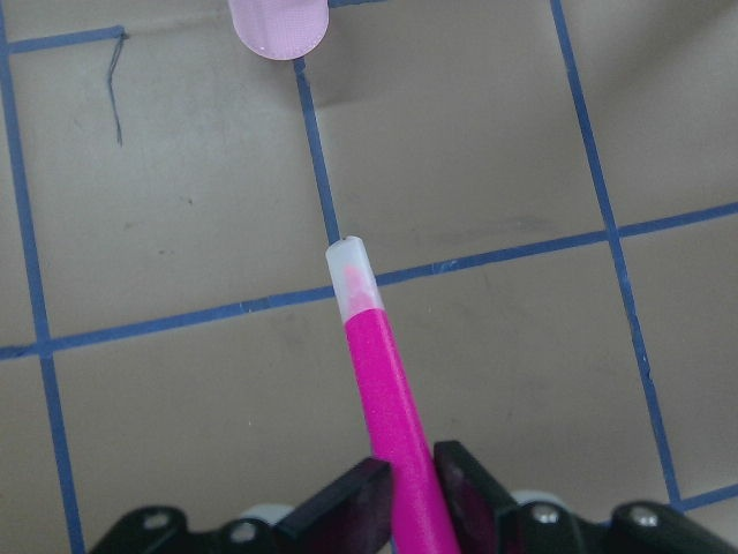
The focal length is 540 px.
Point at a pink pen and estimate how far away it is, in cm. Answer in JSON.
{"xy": [421, 522], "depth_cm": 13.4}
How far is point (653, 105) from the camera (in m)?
0.484
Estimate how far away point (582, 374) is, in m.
0.455
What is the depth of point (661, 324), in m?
0.465
